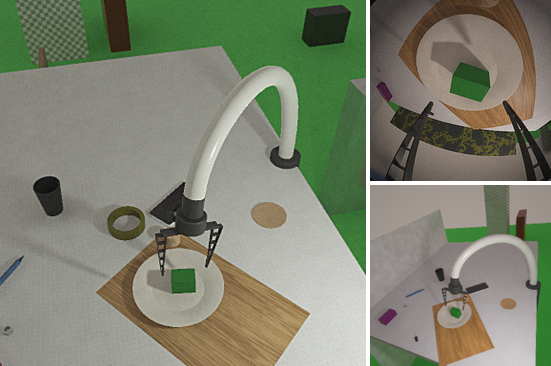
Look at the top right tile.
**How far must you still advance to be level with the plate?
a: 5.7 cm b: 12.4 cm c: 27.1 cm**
a

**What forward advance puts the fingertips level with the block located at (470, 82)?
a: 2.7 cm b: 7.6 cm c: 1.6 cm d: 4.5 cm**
c

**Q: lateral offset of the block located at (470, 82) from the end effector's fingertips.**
Right 0.4 cm

